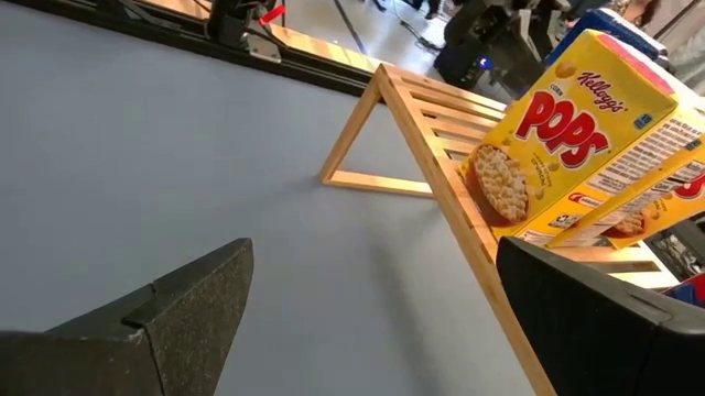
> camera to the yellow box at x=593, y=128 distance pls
Around 191 millimetres
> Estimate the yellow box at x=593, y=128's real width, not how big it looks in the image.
Around 80 millimetres
